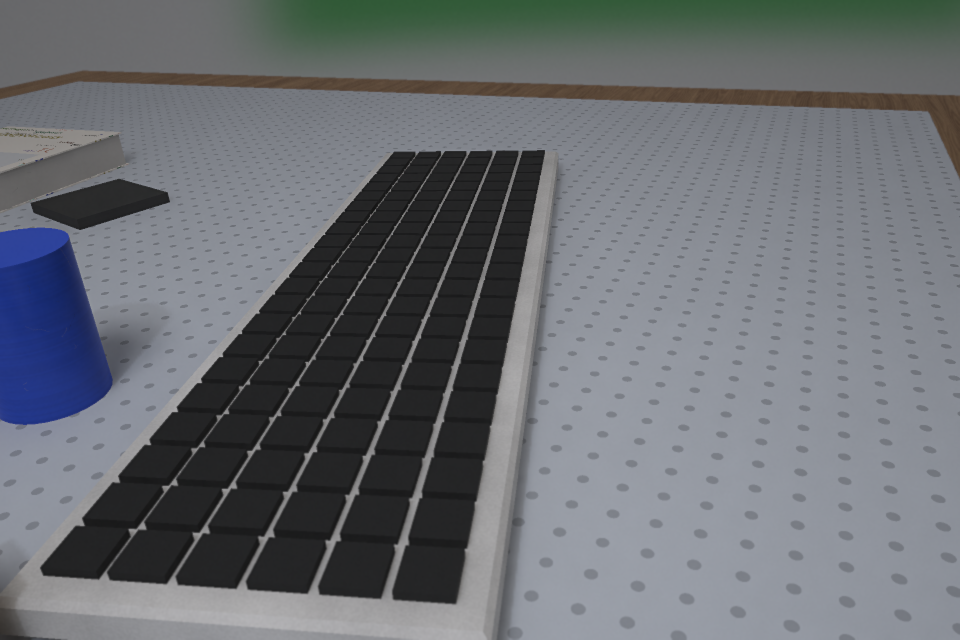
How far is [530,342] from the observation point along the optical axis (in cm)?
30.9

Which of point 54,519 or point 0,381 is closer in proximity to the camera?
point 54,519

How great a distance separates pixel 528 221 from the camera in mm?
422

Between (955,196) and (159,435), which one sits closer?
(159,435)

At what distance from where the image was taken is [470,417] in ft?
0.84

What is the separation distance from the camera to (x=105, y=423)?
0.29 metres

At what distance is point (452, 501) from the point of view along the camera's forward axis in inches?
8.61

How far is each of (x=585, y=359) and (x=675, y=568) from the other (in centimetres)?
11.8

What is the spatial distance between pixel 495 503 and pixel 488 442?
0.097 ft

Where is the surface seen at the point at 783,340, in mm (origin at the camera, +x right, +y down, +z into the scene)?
(129, 9, 327)

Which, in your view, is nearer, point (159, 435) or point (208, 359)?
point (159, 435)

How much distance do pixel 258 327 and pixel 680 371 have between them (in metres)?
0.17

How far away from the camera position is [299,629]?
7.35 inches

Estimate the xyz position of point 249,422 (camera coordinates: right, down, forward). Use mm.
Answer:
(-78, 34, 259)

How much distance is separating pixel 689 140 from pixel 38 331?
1.644 ft

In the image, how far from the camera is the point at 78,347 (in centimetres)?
29.5

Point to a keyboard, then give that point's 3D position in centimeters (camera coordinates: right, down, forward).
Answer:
(332, 436), at (-4.8, 3.8, 25.0)

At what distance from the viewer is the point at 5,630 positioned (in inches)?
7.92
